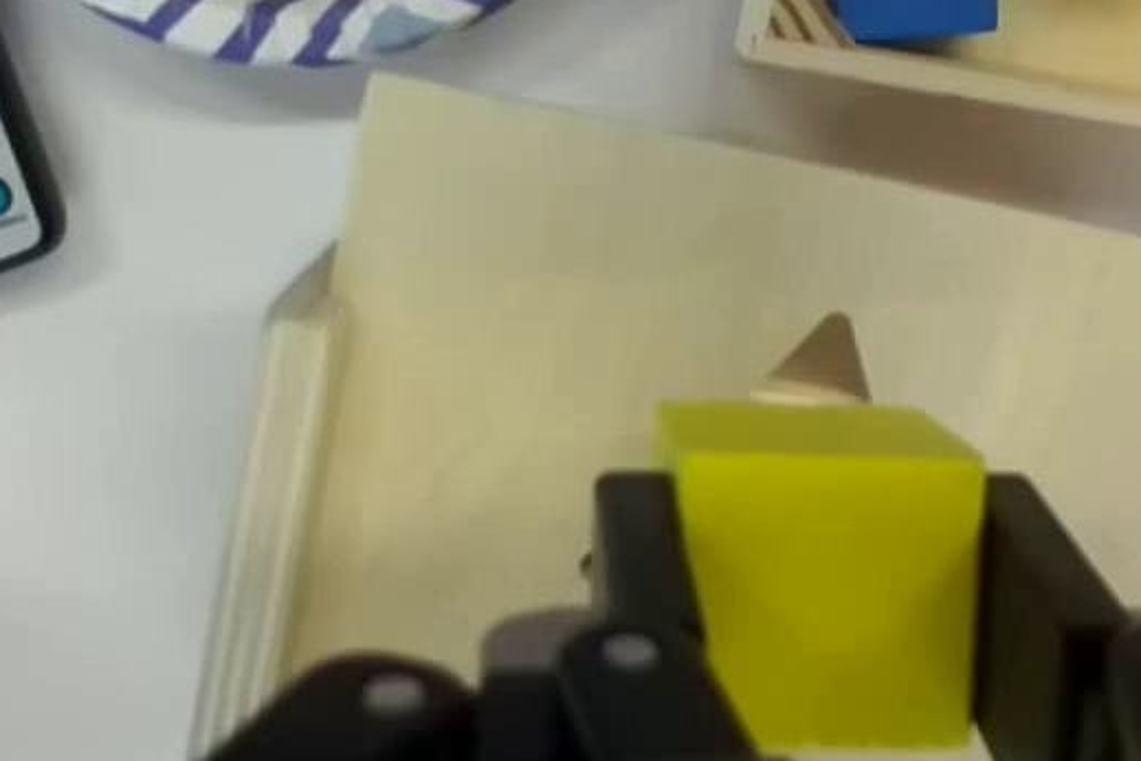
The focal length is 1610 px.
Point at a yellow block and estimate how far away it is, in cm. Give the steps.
Pixel: (829, 491)
Edges: (823, 407), (823, 746)
Size in pixels = 746 − 407 = 339 px
True size ≈ 3.4 cm
Depth = focal length × true size ÷ size in pixels = 1610 × 3.4 ÷ 339 = 16.1 cm
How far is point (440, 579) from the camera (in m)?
0.210
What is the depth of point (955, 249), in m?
0.196
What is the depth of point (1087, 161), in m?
0.318
